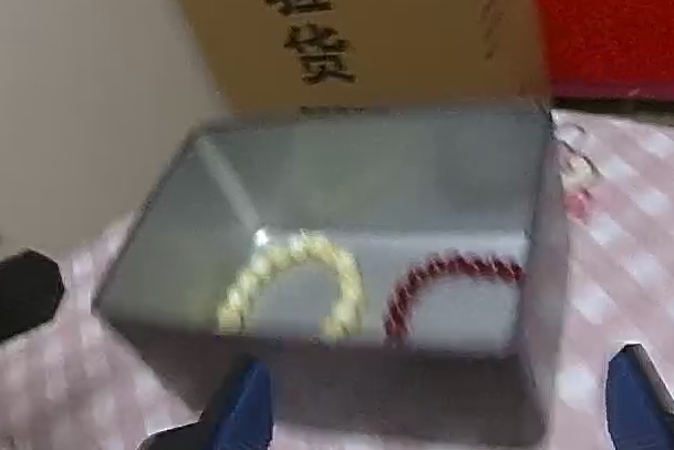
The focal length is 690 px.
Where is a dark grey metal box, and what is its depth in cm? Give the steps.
Position in the image: (408, 183)
Edges: (318, 428), (347, 114)
Apparent size = sqrt((347 - 318)^2 + (428 - 114)^2) = 315 px
Physical size ≈ 11.3 cm
Depth = focal length * physical size / apparent size = 690 * 11.3 / 315 = 24.8 cm
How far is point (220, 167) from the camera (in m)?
0.278
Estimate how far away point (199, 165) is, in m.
0.269
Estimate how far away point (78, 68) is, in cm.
83.7
